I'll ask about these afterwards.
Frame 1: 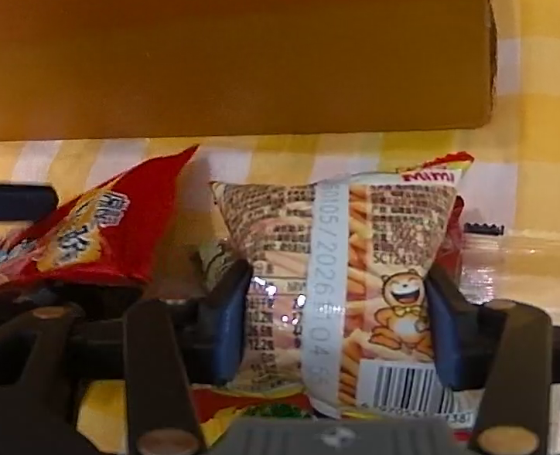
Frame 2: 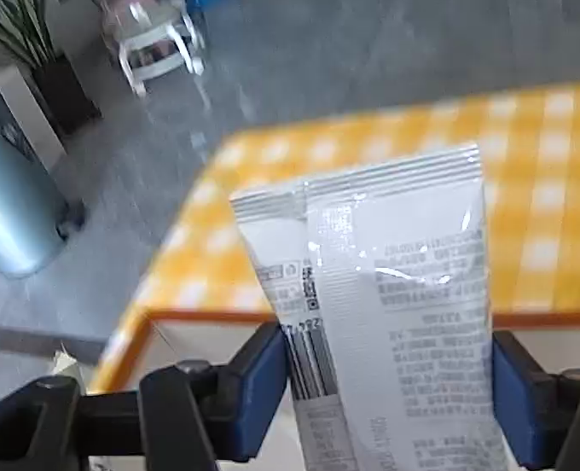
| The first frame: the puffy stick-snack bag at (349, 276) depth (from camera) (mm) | 122 |
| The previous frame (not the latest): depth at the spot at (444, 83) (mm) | 195 |
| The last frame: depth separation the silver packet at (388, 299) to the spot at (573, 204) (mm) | 332 |
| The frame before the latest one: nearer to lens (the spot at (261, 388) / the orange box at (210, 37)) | spot at (261, 388) |
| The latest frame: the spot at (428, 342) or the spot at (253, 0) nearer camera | spot at (428, 342) |
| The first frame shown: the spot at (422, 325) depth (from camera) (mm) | 117 |
